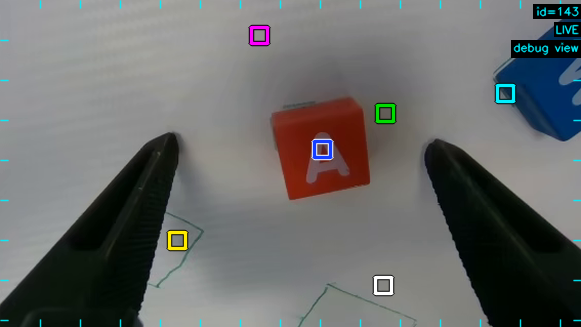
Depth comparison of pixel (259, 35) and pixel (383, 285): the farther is pixel (383, 285).
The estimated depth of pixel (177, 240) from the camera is 5.0 inches.
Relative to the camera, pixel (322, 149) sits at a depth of 4.1 inches.
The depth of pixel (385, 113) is 4.3 inches.
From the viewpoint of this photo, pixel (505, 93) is 4.3 inches away.
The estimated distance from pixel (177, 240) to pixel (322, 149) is 2.6 inches.
